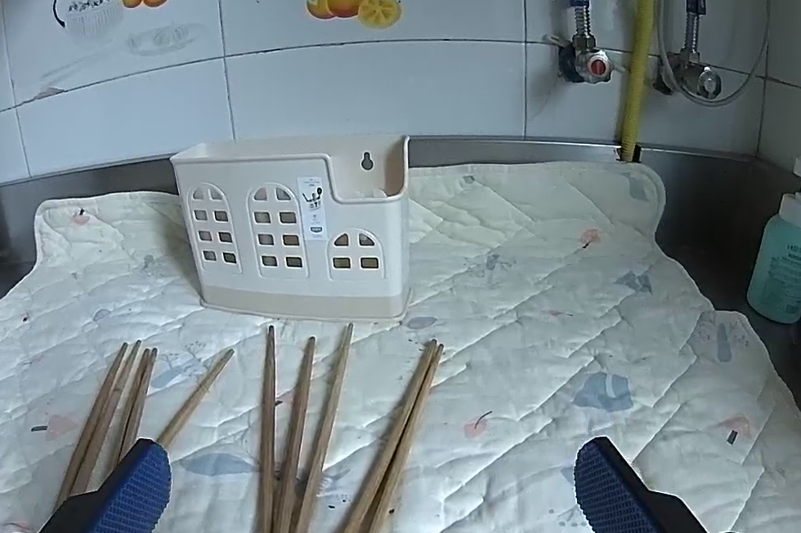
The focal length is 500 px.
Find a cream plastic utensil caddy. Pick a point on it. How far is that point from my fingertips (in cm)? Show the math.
Where the fingertips would meet: at (372, 441), depth: about 12.9 cm
Cream plastic utensil caddy: at (295, 228), depth: about 38.6 cm
Ahead = object depth - fingertip depth = 38.6 - 12.9 = 25.7 cm
Right of the fingertips: about -5.8 cm
Down from the fingertips: about -9.4 cm
Distance = sqrt(ahead^2 + right^2 + down^2) = sqrt(25.7^2 + (-5.8)^2 + (-9.4)^2) = 28.0 cm
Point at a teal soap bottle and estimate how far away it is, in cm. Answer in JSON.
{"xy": [789, 253], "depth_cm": 34.9}
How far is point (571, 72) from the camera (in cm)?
46.8
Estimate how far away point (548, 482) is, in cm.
25.4
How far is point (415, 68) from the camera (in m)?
0.50
